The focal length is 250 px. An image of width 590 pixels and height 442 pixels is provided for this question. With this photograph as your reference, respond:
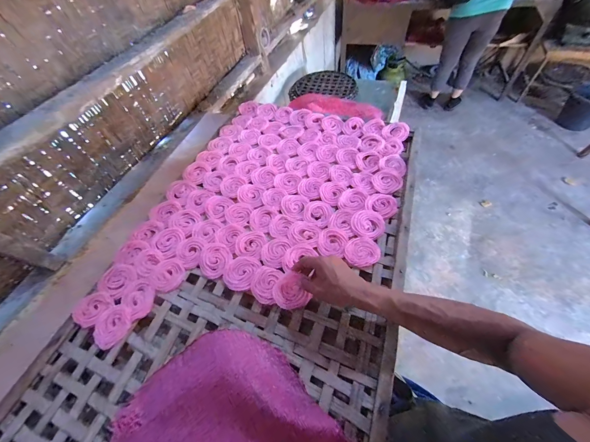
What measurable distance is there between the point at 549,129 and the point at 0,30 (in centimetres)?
297.6

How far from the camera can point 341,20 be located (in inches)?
83.34

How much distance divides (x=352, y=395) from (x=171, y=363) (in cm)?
31.0

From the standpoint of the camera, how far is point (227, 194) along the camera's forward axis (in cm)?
65.0

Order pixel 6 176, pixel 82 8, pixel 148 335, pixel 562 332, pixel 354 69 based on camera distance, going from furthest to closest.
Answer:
1. pixel 354 69
2. pixel 562 332
3. pixel 82 8
4. pixel 6 176
5. pixel 148 335

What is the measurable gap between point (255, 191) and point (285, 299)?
0.991 ft

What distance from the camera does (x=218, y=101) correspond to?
42.94 inches

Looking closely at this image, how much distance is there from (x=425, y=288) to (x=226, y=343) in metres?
1.26

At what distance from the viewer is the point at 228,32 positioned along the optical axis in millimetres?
1188

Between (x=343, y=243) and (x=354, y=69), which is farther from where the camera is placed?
(x=354, y=69)

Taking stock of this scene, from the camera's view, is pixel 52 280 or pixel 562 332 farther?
pixel 562 332

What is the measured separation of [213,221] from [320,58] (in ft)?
6.41

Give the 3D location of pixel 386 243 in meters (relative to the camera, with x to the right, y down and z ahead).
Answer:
(0.200, 0.050, 0.549)

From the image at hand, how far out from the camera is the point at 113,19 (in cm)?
74.6

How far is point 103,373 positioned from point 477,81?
2938 mm

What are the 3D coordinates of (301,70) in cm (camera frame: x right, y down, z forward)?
(4.2, -103.6, 172.9)

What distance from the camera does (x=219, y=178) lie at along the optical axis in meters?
0.68

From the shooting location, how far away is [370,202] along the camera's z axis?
603 millimetres

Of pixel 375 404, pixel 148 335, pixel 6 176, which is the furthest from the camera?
pixel 6 176

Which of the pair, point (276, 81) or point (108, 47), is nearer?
point (108, 47)

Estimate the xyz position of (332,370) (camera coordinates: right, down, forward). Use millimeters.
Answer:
(62, 246, 414)

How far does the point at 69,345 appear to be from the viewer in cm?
47.0

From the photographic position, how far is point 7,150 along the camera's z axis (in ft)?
1.76
